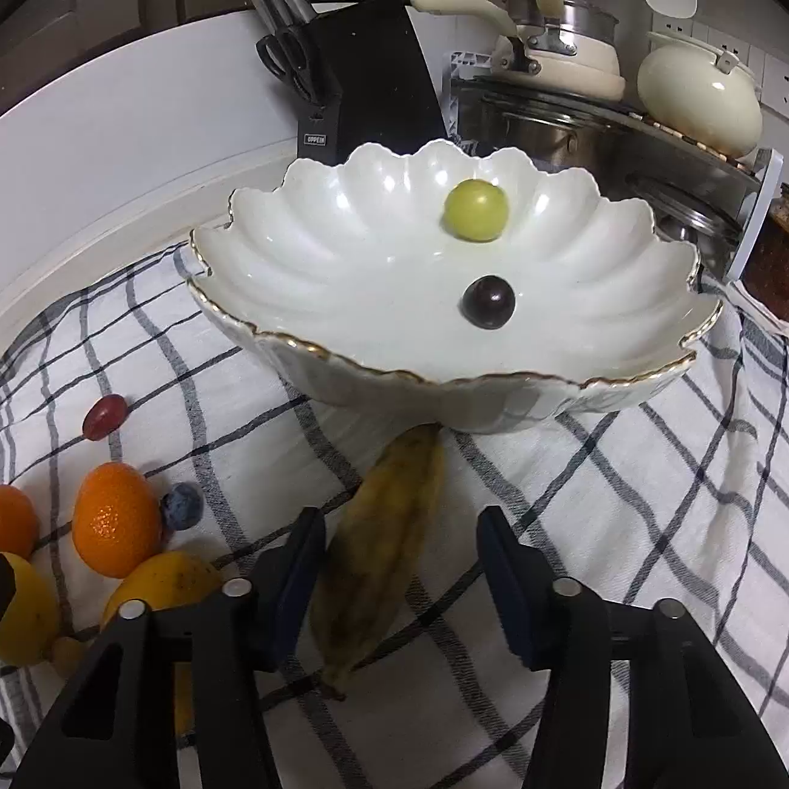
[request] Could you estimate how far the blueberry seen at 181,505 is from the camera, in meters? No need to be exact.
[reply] 0.13 meters, roughly.
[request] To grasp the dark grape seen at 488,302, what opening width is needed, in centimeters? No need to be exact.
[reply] 3 centimeters wide.
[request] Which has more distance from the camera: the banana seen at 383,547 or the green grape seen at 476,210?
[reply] It would be the green grape.
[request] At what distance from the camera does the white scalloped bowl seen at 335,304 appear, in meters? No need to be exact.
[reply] The camera is 0.22 meters from the white scalloped bowl seen at 335,304.
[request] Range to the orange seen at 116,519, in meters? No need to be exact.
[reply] I'd say 0.11 meters.
